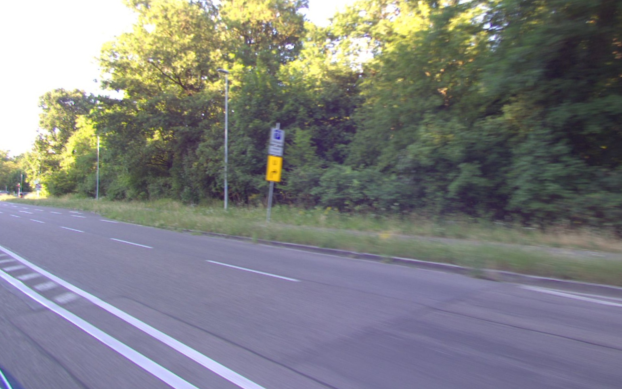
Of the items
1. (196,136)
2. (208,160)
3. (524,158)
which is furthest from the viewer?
(196,136)

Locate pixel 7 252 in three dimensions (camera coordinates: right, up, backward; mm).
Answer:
(-7034, -1301, -9637)

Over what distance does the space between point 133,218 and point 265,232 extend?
39.3 feet

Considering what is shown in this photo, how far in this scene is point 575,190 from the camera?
39.2 ft

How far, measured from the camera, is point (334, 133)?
25.1 m

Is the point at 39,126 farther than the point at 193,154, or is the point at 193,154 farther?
the point at 39,126

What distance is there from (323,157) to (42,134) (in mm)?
71526

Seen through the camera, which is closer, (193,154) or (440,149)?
(440,149)

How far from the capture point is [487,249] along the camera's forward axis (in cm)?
893

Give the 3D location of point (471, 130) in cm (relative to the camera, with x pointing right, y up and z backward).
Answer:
(670, 259, -1652)

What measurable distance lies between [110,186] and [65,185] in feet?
78.2

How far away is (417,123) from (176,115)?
19246 millimetres

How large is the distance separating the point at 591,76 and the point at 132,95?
29.1m

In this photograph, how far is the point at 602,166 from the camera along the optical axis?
13796 mm

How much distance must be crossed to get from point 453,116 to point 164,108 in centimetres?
2447

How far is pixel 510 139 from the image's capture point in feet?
48.4

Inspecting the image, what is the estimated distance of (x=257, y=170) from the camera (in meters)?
23.5

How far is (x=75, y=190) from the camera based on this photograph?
6900cm

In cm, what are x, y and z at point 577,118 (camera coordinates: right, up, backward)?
(872, 242, -1282)

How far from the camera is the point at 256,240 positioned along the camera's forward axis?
13.2m

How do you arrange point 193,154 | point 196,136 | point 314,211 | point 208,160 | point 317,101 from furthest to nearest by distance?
1. point 196,136
2. point 193,154
3. point 208,160
4. point 317,101
5. point 314,211

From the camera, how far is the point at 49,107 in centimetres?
7643

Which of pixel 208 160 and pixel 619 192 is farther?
pixel 208 160
